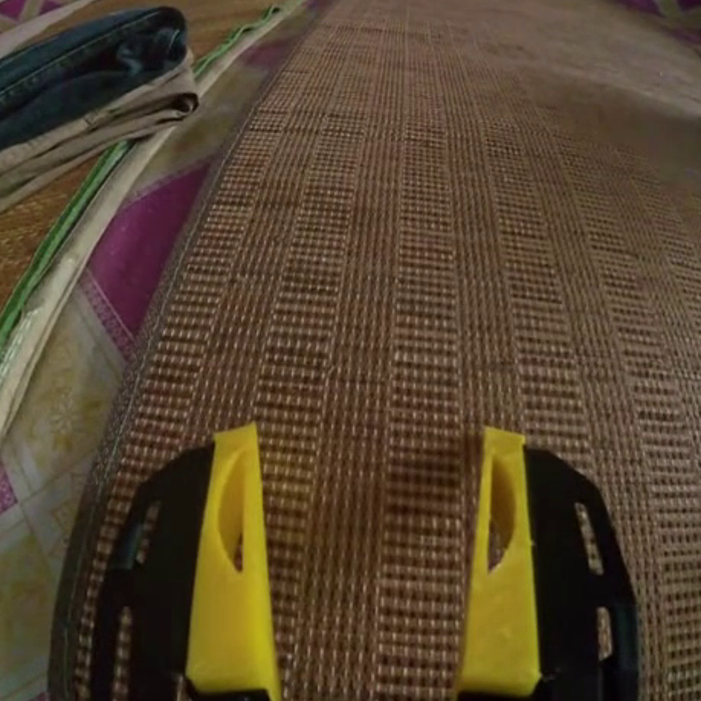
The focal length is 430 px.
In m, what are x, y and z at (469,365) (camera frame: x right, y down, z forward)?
(0.067, 0.008, 0.239)

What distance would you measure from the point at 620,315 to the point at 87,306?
1.266ft

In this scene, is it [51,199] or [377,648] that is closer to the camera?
[377,648]

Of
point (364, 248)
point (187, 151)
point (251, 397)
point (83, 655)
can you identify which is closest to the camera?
point (83, 655)

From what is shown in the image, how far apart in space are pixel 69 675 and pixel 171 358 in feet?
0.600

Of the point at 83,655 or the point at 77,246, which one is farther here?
the point at 77,246

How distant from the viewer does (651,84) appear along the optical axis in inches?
23.11

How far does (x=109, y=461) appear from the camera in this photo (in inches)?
8.25

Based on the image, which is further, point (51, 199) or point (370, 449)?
point (51, 199)

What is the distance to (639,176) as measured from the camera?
37.7 centimetres

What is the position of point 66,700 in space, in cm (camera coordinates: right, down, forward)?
(-14.3, 15.9, 13.6)

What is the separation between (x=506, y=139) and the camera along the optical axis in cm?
39.5

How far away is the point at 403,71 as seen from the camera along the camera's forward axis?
500mm

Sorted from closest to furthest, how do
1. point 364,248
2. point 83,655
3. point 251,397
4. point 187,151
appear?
point 83,655
point 251,397
point 364,248
point 187,151

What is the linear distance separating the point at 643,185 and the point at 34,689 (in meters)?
0.626

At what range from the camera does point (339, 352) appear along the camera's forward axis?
0.806ft

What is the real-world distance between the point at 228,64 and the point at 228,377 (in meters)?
0.527

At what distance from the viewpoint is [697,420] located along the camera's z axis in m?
0.215

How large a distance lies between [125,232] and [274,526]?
0.287 metres

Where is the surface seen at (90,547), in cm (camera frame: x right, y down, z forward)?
(-13.5, 9.5, 18.3)

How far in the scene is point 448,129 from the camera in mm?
401

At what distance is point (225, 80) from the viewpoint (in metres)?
0.517

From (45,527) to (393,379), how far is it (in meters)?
0.222
